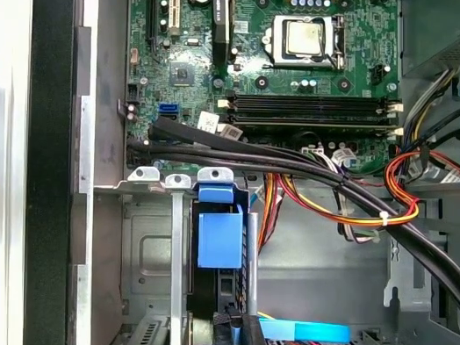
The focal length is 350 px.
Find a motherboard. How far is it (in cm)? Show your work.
Location: (286, 61)
Edges: (128, 73), (398, 73)
Size in the image = 398 − 128 = 270 px
Real size ≈ 24.6 cm
Distance from the camera = focal length × real size / size in the image = 350 × 24.6 / 270 = 31.9 cm
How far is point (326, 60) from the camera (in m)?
0.310
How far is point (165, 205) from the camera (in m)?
0.319
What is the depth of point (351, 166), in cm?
31.3
